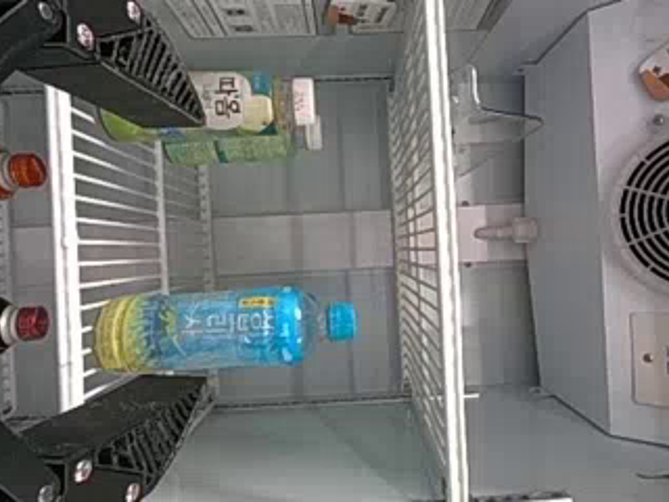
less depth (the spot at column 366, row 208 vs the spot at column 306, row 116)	The spot at column 306, row 116.
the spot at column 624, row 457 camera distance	0.427 meters.
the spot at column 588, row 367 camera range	0.507 meters.
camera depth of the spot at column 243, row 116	0.386 meters.
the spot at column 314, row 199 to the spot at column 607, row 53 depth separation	0.233 meters.
